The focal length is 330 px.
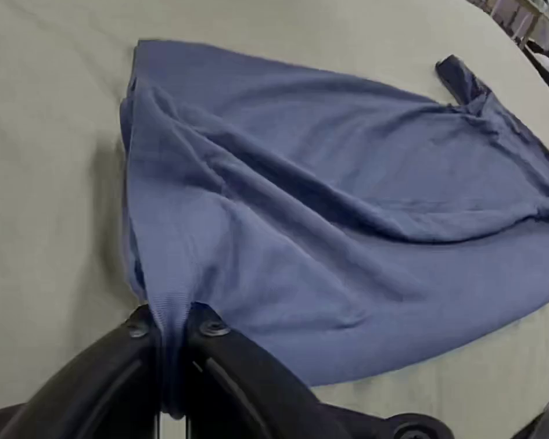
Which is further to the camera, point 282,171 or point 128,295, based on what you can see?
point 282,171

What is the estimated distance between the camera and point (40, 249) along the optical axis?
0.162 meters

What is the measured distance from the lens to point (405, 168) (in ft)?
0.928

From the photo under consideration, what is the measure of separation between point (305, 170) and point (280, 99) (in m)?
0.079

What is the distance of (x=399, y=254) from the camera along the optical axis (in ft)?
0.778

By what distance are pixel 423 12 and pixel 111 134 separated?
2.517 ft

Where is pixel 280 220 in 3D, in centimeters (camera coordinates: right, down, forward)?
(0.4, 0.1, 21.9)

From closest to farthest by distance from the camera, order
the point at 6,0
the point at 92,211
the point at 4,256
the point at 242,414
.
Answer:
the point at 242,414
the point at 4,256
the point at 92,211
the point at 6,0

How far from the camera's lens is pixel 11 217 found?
16.0 centimetres

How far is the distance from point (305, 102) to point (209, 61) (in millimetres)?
91

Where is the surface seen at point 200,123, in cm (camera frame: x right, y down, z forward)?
(-4.7, -6.3, 20.7)

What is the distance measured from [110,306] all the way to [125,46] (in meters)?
0.240

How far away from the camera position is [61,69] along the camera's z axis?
0.718 ft

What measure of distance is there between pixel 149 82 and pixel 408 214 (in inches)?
9.15

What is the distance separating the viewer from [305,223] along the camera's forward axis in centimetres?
22.3

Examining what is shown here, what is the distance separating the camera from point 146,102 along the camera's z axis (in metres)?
0.210

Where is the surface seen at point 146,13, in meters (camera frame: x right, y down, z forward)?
(-0.129, -0.227, 0.294)

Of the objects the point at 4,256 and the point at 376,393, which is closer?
the point at 4,256

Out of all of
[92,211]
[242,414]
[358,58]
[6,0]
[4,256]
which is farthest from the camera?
[358,58]

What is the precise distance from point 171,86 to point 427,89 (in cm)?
37.7

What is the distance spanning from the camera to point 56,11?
0.247 metres

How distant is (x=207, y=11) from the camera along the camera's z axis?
1.101 ft

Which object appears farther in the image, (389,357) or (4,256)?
(389,357)
